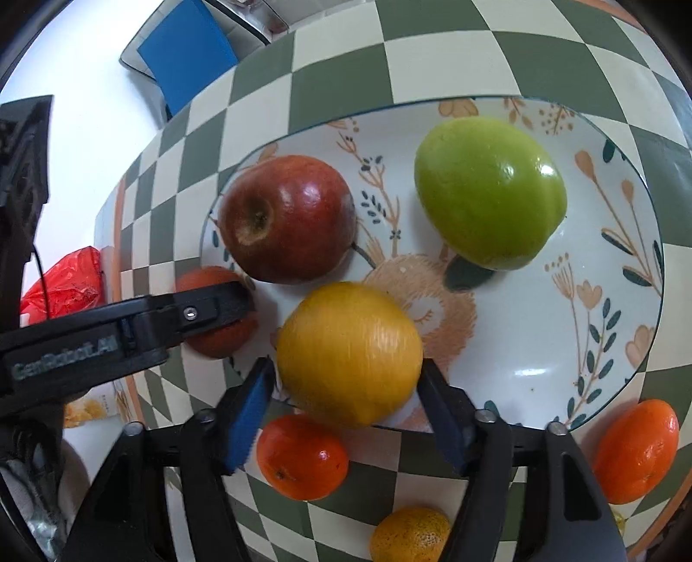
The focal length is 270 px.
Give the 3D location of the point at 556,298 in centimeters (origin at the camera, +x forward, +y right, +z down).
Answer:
(9.5, 9.9, 0.2)

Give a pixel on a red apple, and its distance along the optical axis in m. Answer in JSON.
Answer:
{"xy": [288, 218], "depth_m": 0.094}

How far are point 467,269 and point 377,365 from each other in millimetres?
71

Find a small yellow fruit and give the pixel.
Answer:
[411, 534]

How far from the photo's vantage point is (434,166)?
7.7cm

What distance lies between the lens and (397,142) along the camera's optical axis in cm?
11.5

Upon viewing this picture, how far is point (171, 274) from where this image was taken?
24.4cm

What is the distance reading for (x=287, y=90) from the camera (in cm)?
16.1

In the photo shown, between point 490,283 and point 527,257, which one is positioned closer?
point 527,257

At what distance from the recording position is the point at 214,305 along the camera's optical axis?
0.354 feet

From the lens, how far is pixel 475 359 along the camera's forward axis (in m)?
0.11

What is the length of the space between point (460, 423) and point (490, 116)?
0.12 m

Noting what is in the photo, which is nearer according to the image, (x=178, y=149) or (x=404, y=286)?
(x=404, y=286)

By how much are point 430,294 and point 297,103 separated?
0.16 m

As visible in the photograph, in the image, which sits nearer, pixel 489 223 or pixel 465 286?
pixel 489 223

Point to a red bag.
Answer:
(65, 281)

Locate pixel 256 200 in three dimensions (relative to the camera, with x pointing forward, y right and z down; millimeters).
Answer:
(96, -34, -36)

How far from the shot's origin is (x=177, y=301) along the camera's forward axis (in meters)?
0.09

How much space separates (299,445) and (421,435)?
0.235 feet

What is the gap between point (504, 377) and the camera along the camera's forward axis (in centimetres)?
10.5

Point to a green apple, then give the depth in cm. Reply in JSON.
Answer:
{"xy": [491, 193], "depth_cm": 6.8}
